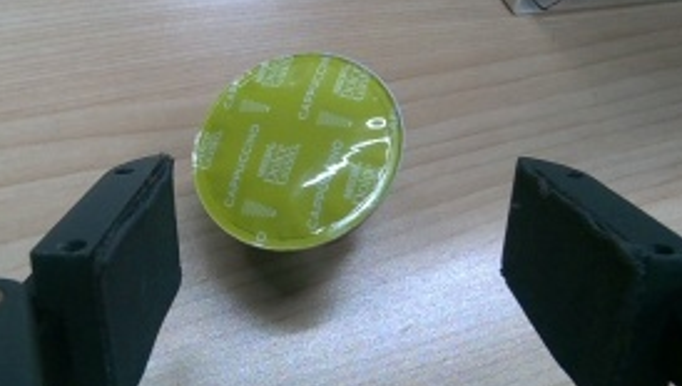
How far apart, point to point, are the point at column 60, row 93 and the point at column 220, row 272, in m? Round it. ~0.08 meters
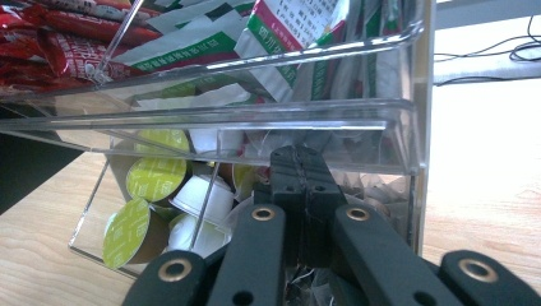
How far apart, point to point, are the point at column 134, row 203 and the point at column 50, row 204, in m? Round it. ~0.36 meters
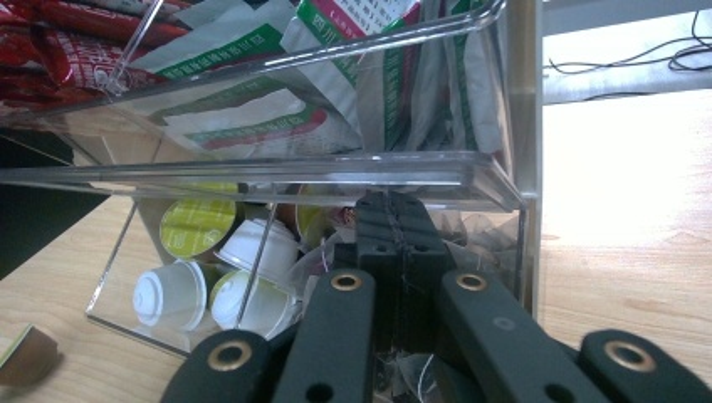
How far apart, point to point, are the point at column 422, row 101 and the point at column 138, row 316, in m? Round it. ~0.23 meters
